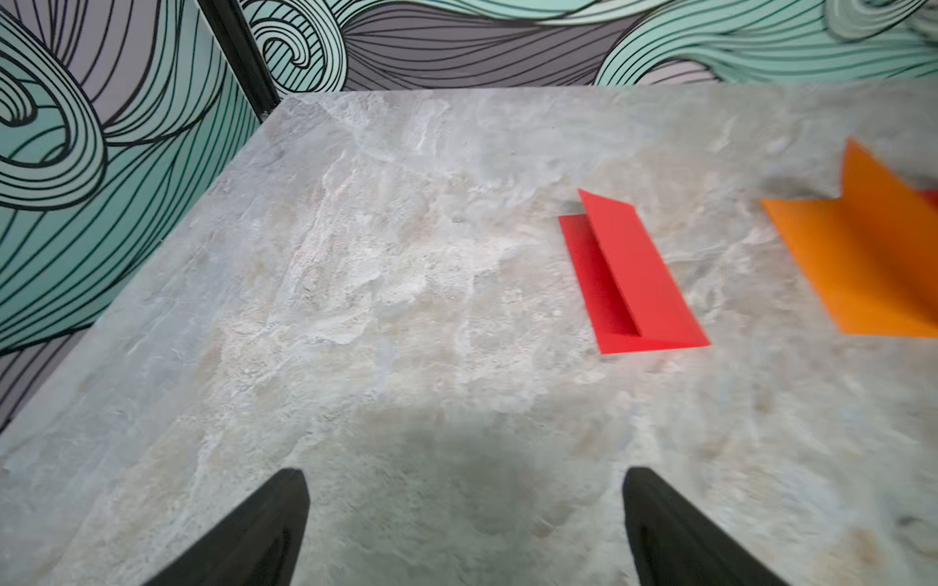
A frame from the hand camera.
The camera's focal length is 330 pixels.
Query: Approach-axis distance from fingertips to the paper at pixel (636,308), please. Report lengths in cm. Roughly is fine. Tell me briefly.
Result: 12 centimetres forward.
Query: What lateral correction lines the TCP up with the paper at pixel (636,308)? Report lengths in cm. Roughly is fine. Answer in a sentence.
Result: That's 11 centimetres to the right.
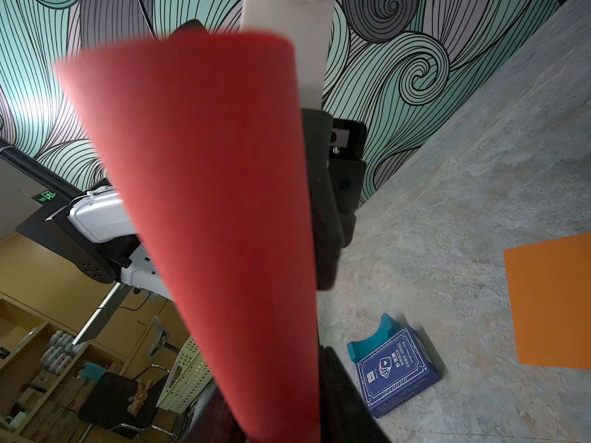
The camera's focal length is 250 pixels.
Query: Approach-axis distance from fingertips to the orange paper at pixel (565,274), please. Report lengths in cm. Roughly is fine. Tell me briefly.
Result: 12 centimetres forward.
Query: What lateral correction lines the TCP up with the orange paper at pixel (565,274)? Report lengths in cm. Roughly is fine. Answer in a sentence.
Result: That's 26 centimetres to the right.
